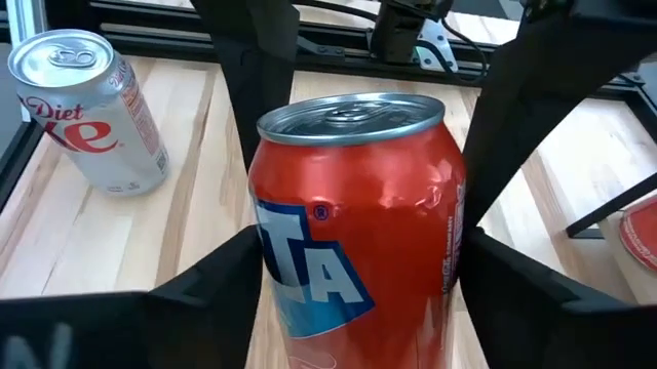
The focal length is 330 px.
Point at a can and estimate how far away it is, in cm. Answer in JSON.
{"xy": [356, 173], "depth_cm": 7.2}
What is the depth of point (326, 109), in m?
0.090
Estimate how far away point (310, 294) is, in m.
0.082
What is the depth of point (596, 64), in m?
0.078
